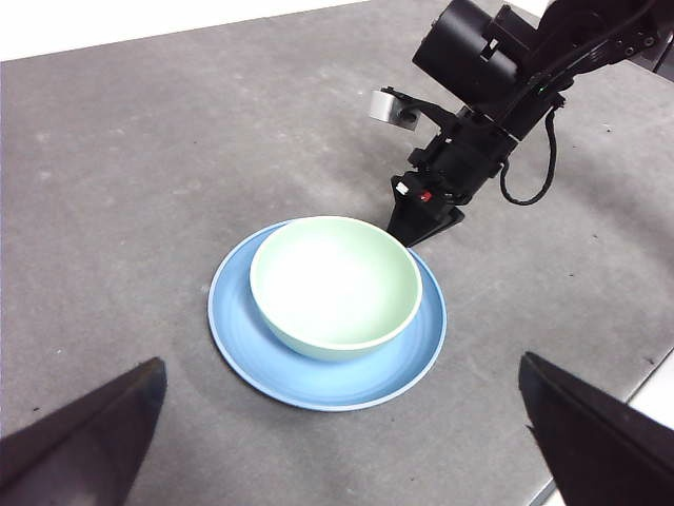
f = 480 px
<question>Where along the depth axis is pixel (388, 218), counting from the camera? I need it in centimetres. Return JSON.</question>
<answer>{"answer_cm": 52.2}</answer>
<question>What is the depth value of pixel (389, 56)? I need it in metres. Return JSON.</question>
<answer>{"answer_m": 0.802}</answer>
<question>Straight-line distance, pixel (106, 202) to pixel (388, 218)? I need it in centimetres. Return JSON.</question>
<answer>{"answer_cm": 29.1}</answer>
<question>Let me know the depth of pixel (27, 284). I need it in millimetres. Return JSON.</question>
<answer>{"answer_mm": 410}</answer>
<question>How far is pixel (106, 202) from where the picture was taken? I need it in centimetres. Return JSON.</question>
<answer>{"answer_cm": 48.9}</answer>
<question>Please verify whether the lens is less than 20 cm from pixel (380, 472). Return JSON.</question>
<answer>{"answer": false}</answer>
